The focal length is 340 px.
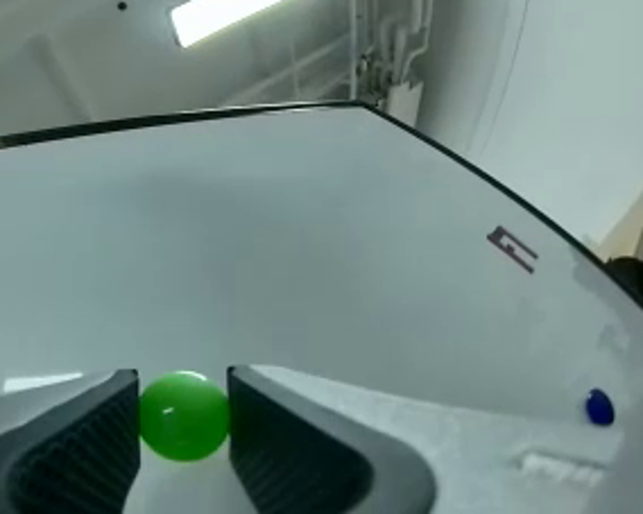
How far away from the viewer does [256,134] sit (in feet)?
1.216

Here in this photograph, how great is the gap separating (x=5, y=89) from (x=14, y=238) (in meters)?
2.219

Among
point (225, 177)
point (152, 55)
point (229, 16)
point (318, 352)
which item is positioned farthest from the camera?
point (152, 55)

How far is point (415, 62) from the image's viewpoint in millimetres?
3001

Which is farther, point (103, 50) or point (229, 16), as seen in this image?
point (103, 50)

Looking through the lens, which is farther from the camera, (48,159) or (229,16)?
(229,16)

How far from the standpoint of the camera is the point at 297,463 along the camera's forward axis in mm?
87

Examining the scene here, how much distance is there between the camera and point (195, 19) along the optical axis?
121.3 centimetres

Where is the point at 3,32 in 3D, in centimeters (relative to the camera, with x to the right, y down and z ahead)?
(-166.8, -125.7, 106.0)

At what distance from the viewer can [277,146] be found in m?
0.364

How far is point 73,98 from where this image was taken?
5.386 ft

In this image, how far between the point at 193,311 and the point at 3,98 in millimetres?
2331

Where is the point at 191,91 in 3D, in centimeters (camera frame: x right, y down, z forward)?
(-90.6, -124.7, 224.7)

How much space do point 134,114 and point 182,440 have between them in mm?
2535

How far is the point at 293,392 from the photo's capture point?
0.101 metres

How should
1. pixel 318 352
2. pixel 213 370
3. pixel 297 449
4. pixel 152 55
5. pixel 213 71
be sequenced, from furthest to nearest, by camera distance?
pixel 213 71 → pixel 152 55 → pixel 318 352 → pixel 213 370 → pixel 297 449

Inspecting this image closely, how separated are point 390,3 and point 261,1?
157.7 cm

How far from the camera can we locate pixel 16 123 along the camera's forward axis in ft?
4.789

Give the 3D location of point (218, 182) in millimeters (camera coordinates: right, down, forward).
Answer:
(-84, -63, 278)

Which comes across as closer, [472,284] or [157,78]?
[472,284]

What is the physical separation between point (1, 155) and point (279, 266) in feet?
0.857

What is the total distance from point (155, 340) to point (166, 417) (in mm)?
67

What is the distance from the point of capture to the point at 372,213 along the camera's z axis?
323 millimetres
